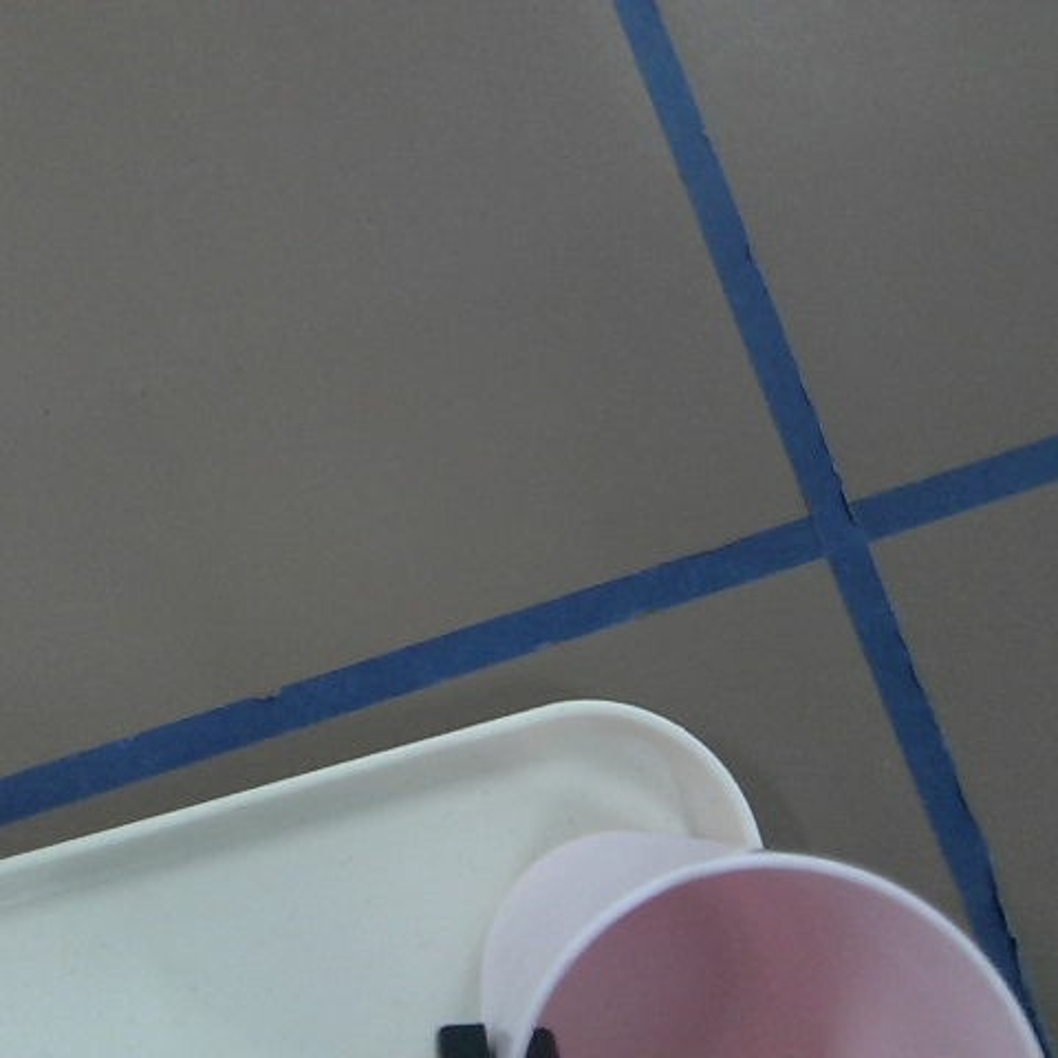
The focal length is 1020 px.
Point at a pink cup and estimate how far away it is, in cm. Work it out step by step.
Pixel: (876, 964)
Edges: (488, 945), (970, 945)
Size in the image = 970 − 488 = 482 px
Physical size ≈ 9.0 cm
Distance = focal length × physical size ÷ size in the image = 1020 × 9.0 ÷ 482 = 19.0 cm
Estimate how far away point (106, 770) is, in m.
0.225
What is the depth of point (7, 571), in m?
0.232
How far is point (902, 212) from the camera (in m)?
0.244
